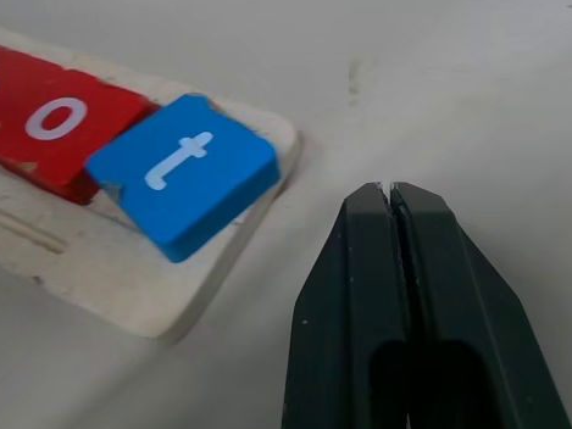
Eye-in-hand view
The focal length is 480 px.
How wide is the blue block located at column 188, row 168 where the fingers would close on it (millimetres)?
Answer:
30 millimetres
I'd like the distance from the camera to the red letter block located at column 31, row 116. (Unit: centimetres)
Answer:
11.7 centimetres
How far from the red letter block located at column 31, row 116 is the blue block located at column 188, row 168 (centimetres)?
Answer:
4.8 centimetres
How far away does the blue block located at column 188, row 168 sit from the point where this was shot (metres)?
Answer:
0.102 metres
